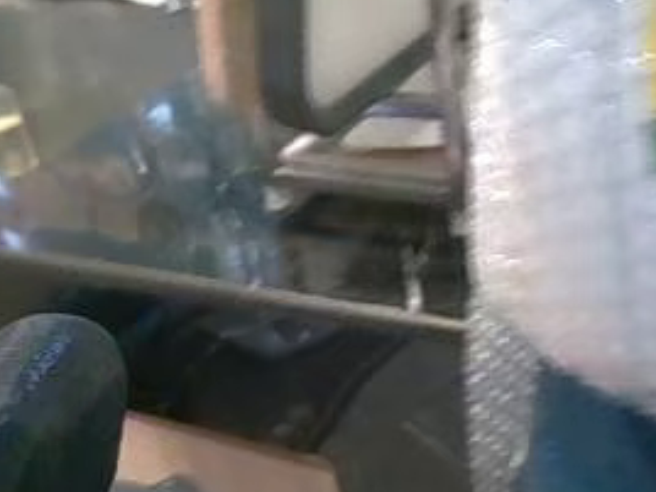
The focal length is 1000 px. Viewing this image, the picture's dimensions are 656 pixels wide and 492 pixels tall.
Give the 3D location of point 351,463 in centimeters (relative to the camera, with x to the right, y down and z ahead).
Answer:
(1.2, 10.6, 48.5)

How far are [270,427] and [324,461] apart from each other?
0.03 m

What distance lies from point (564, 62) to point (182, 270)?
318 millimetres

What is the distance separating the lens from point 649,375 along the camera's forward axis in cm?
23.2

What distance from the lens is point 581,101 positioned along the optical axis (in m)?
0.20

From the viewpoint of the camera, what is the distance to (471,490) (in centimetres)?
43.6

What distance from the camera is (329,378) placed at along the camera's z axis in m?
0.47

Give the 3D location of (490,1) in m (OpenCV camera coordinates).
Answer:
(0.036, -0.053, 0.217)

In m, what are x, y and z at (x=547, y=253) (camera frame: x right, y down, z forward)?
(0.055, 0.002, 0.247)

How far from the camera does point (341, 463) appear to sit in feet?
1.60

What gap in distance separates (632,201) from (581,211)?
0.02 m

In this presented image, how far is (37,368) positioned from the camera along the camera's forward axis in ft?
0.28

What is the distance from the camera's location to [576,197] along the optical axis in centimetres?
22.4

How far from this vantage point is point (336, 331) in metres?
0.45

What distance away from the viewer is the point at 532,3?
0.672ft
